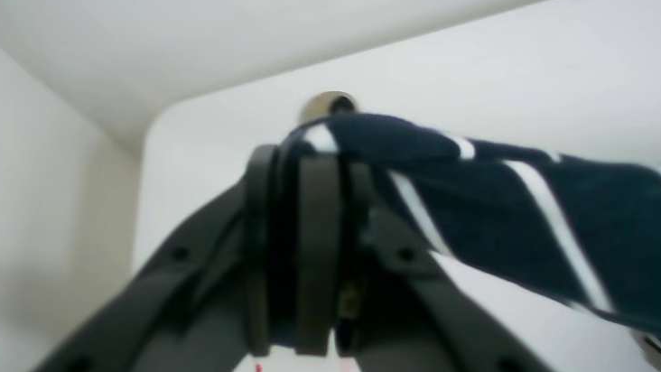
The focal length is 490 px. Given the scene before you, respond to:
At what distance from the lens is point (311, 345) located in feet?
0.338

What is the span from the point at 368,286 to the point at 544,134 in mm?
387

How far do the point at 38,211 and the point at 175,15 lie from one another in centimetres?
29.1

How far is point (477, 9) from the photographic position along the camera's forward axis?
1.780 ft

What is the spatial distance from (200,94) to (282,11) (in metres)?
0.166

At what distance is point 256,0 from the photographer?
1.706 feet

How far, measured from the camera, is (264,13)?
536 mm

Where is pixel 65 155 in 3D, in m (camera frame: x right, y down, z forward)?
(-0.346, -0.039, 0.620)

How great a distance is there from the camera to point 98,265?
2.145 ft

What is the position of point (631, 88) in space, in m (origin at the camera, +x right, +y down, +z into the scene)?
(0.250, -0.081, 0.426)

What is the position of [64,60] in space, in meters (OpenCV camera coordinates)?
(-0.316, -0.148, 0.570)

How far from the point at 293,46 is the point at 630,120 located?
34.7 cm

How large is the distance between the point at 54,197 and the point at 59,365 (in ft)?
2.053

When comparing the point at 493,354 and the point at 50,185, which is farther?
the point at 50,185

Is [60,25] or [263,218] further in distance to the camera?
[60,25]

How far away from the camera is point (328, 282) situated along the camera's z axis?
0.095 metres

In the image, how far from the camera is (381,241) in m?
0.091

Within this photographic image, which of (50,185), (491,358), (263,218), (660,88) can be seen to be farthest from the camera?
(50,185)

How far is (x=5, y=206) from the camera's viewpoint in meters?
0.539

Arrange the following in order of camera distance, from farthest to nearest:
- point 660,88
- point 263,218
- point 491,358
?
point 660,88
point 263,218
point 491,358

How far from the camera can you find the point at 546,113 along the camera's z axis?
44.1 cm

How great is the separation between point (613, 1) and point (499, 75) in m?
0.119

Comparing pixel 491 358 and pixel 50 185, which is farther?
pixel 50 185
